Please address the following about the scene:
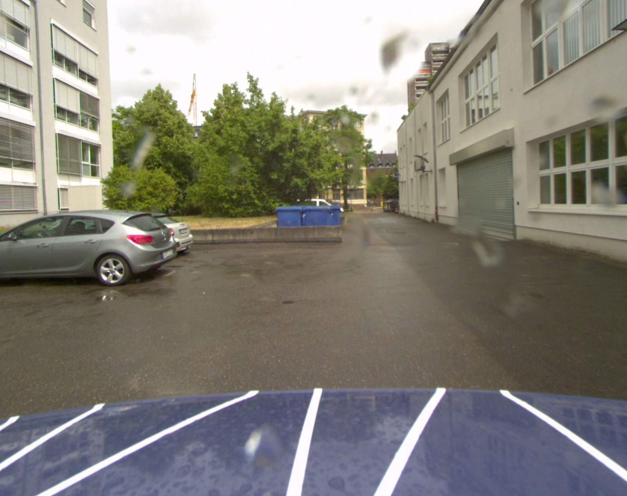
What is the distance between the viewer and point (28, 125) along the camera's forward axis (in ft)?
58.2

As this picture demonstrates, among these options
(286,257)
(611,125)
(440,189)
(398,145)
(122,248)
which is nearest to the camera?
(122,248)

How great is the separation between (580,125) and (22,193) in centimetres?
2259

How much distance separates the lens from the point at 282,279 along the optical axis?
8.15m

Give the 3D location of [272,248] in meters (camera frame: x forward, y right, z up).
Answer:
(12.19, -1.34, 0.03)

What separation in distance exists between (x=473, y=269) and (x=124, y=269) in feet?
23.6

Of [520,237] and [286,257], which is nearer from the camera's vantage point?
[286,257]

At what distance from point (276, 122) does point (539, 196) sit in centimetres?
1413

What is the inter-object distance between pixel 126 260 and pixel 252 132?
1454 cm

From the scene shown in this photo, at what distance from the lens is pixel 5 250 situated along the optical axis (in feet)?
23.5

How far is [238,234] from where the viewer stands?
12.5 m

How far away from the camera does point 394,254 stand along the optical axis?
10.4 metres

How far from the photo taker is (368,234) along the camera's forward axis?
1752 cm

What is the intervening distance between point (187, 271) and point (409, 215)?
25.8m

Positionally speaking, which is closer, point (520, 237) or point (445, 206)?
point (520, 237)

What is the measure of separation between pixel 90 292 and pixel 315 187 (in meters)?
16.3

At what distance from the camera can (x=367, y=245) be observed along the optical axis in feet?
42.4

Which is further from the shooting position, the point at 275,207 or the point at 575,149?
the point at 275,207

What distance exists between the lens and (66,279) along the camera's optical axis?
23.6 feet

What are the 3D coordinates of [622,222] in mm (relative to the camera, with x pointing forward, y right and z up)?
(7333, 6320, 532)

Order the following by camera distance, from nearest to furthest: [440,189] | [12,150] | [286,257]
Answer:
[286,257] < [12,150] < [440,189]

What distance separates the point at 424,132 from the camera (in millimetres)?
24929

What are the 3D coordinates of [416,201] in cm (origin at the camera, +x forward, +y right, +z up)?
(2872, 826, 378)
